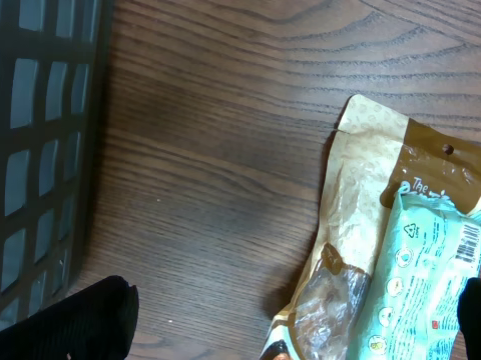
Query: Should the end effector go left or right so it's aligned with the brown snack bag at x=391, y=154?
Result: Right.
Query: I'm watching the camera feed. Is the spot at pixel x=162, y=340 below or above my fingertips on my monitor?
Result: Below.
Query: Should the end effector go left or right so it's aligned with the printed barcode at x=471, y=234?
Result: Right.
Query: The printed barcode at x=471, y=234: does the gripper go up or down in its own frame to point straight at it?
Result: Down.
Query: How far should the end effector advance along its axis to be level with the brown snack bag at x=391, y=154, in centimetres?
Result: 13.0 centimetres.
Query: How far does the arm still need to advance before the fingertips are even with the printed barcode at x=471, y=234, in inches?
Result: 4.2 inches.
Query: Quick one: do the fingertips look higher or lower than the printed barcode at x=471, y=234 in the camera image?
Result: Lower.
